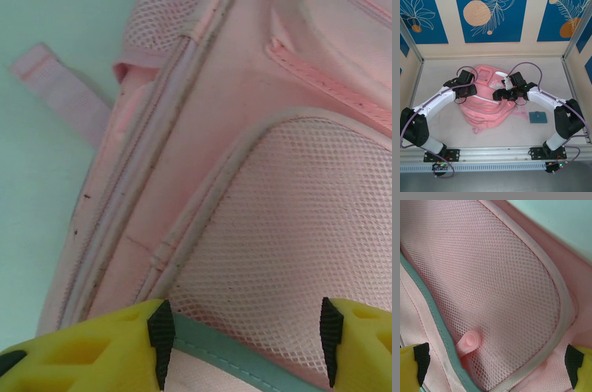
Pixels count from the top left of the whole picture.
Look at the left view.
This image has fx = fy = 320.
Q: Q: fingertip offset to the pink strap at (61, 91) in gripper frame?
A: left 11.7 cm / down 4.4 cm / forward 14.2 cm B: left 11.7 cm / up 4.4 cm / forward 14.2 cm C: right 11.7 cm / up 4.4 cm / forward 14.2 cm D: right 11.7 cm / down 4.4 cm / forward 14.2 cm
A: B: left 11.7 cm / up 4.4 cm / forward 14.2 cm
